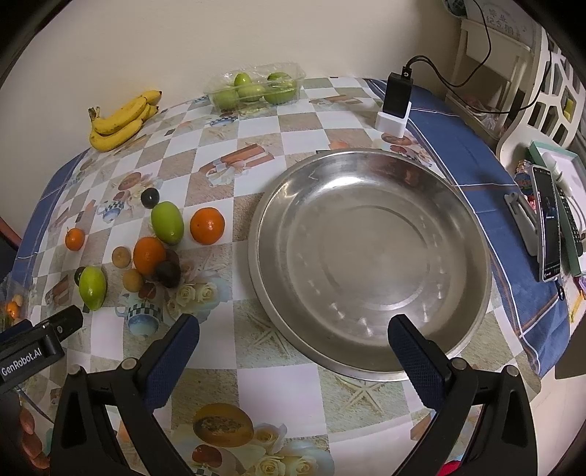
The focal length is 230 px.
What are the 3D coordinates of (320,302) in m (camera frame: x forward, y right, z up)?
(0.188, 0.025, -0.043)

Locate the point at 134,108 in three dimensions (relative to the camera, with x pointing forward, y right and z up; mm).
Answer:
(343, -363, 332)

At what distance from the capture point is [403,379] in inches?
4.88

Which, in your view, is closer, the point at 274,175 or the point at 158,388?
the point at 158,388

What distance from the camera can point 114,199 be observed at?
0.278 m

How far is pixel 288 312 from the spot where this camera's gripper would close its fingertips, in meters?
0.039

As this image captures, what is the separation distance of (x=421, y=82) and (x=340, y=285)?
2.080ft

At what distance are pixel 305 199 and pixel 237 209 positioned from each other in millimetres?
76

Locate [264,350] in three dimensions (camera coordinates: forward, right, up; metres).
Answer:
(0.172, -0.023, -0.082)

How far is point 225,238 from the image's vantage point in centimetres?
22.6

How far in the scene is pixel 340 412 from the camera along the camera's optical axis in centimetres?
13.8

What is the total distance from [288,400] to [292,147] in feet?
0.964

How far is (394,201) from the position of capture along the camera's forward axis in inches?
9.11

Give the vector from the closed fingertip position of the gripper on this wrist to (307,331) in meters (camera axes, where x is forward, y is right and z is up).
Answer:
(0.033, 0.011, -0.024)

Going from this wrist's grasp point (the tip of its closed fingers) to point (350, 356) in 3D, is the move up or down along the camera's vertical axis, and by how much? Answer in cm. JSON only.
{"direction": "down", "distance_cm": 4.0}

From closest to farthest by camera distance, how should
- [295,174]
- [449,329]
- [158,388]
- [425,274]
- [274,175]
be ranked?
[158,388], [449,329], [425,274], [295,174], [274,175]

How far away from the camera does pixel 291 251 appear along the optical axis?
209 millimetres

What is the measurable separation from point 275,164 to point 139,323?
24.6 centimetres

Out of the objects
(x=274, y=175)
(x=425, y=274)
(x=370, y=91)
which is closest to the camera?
(x=425, y=274)

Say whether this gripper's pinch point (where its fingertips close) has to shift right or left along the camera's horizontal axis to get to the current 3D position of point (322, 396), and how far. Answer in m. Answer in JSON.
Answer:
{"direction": "right", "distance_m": 0.023}

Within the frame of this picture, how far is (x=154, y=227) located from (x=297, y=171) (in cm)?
16.3

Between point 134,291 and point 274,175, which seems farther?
point 274,175

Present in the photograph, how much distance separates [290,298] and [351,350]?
0.213 feet

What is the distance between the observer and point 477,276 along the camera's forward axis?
0.531ft

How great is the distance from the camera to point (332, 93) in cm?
37.3

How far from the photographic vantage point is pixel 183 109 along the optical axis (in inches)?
15.92
